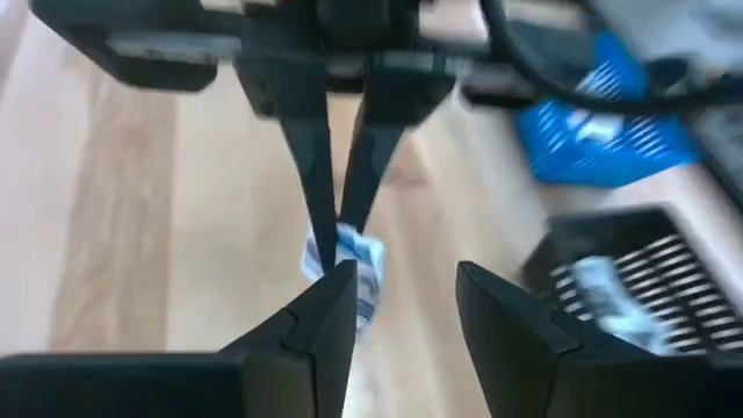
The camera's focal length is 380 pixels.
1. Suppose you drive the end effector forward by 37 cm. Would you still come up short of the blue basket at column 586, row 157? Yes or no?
no
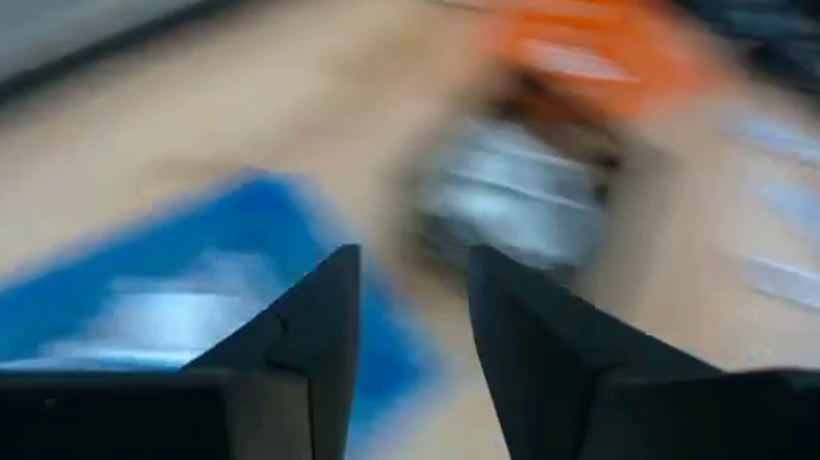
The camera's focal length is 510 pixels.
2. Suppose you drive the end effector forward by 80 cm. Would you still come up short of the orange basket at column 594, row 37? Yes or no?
no
